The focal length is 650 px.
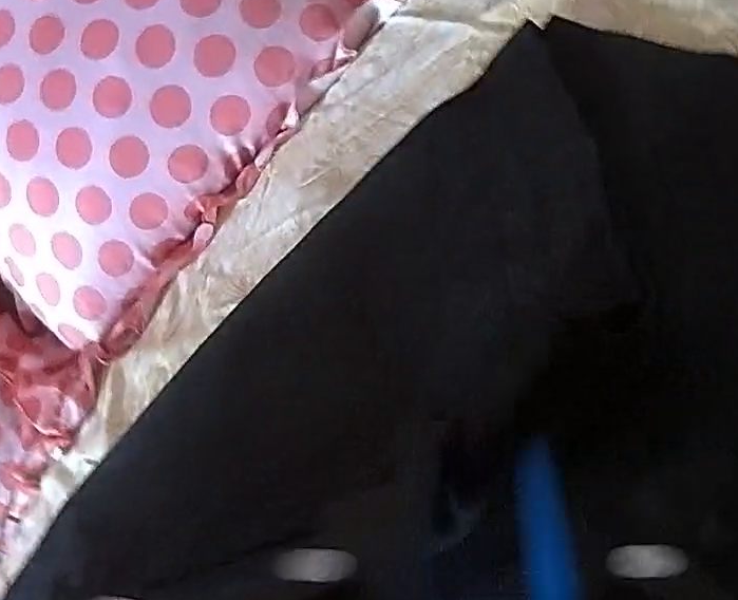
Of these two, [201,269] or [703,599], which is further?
[201,269]

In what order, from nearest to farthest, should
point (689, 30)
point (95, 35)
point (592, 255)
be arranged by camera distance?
point (592, 255) → point (689, 30) → point (95, 35)

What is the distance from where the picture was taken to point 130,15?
0.389m

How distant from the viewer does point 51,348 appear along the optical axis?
1.734ft

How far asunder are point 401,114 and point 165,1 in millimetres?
213

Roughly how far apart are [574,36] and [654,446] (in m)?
0.134

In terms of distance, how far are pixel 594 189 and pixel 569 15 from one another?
0.384 feet

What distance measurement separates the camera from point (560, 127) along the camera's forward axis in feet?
0.528

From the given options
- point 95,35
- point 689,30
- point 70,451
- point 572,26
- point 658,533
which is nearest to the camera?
point 658,533

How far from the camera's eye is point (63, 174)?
417 mm

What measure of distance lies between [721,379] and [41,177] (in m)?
0.444

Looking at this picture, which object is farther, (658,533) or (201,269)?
(201,269)

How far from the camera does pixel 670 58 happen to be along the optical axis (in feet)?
0.490

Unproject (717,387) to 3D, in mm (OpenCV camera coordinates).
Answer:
(58, 15, 98)

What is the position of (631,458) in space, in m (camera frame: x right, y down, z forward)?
(0.045, 0.028, 0.104)

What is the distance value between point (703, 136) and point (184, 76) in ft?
1.177

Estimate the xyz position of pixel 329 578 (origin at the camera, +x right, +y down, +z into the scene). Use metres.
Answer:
(-0.006, 0.034, 0.075)

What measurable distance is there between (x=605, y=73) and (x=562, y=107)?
1.6cm

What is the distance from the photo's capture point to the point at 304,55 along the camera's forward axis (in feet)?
1.372

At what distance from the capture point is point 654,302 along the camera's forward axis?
0.115 meters

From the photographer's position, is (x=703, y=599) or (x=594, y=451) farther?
(x=594, y=451)

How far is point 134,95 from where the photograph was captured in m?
0.404

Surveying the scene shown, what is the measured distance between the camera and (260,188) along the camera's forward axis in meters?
0.406
